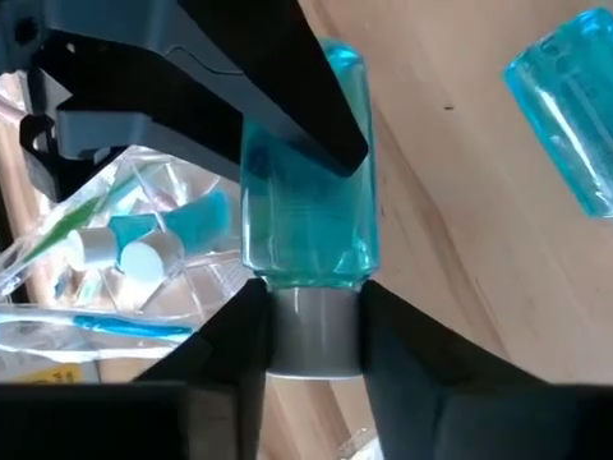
(1) At what distance from the camera does point (309, 54) appear? Tell me briefly.
Solution: 10.9 centimeters from the camera.
(2) At what distance from the camera does point (488, 129) appear? Tell me briefly.
Solution: 18.7 centimeters from the camera.
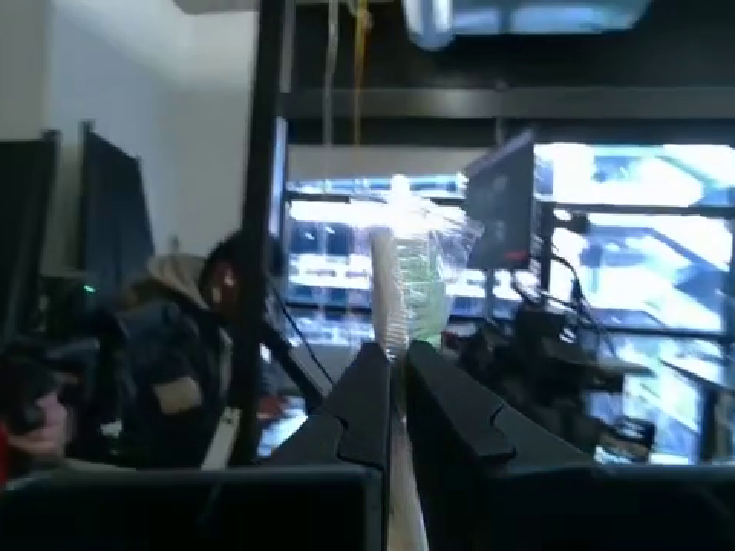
(3) At what distance from the camera does point (466, 71) appear? Tell me briefly.
Solution: 327.5 centimeters from the camera.
(4) At what distance from the camera does point (628, 319) appear? Tell me briefly.
Solution: 324.9 centimeters from the camera.
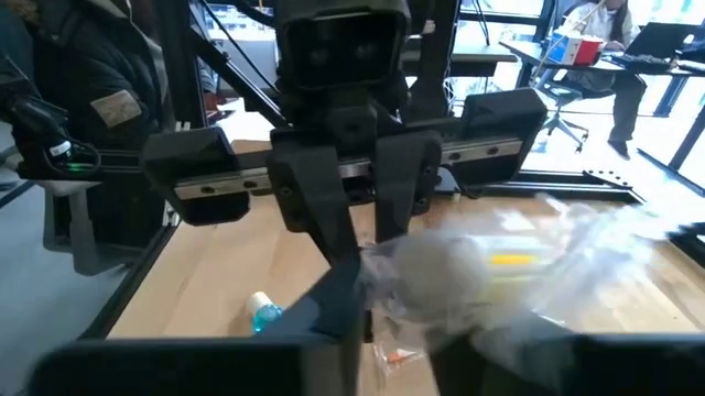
(5) At what distance from the camera does point (76, 294) appear? Tell me briefly.
Solution: 133.7 centimeters from the camera.
(6) At what distance from the camera does point (371, 142) appear? Tell me briefly.
Solution: 17.1 centimeters from the camera.
